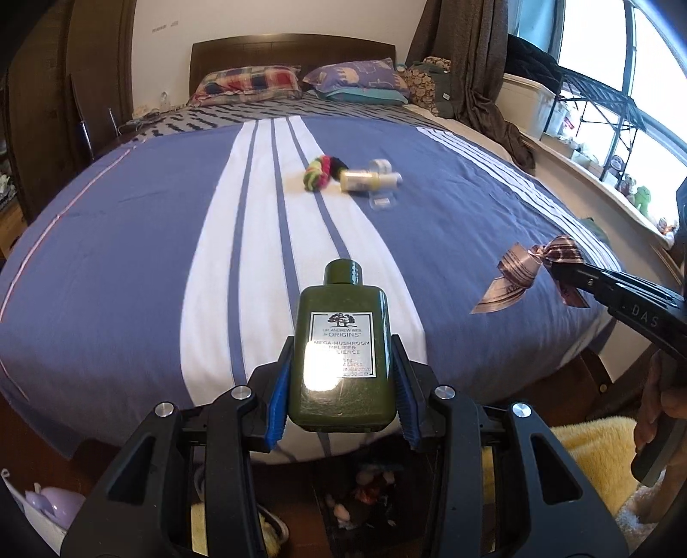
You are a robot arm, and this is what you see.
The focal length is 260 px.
depth of pixel x=401, y=143 Answer: 660 mm.
If I'm looking through this camera, how far away is pixel x=357, y=501? Answer: 397 mm.
Is it pixel x=541, y=330 or pixel x=307, y=163 that's farther from the camera? Answer: Pixel x=307, y=163.
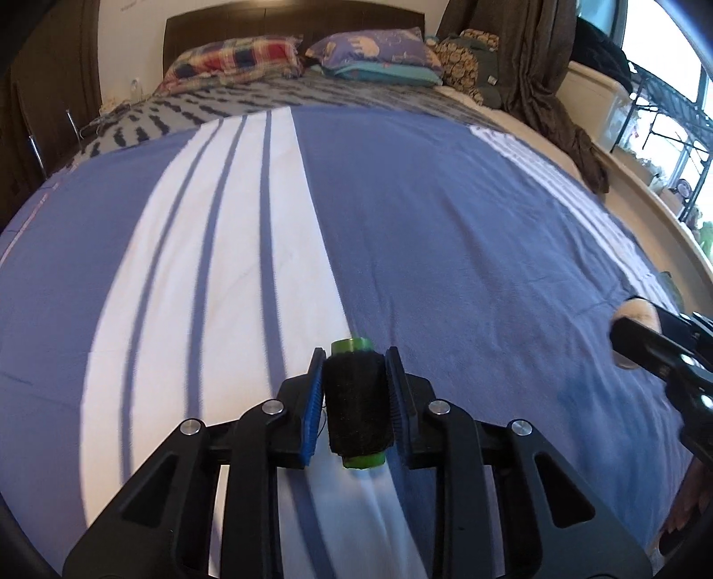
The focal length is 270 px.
depth of pixel x=209, y=374 Answer: 140 mm.
If I'm looking through this camera, how far away is pixel x=554, y=307? Answer: 204 mm.
Is it pixel x=157, y=431 or pixel x=558, y=281 that's farther from the camera? Answer: Pixel x=558, y=281.
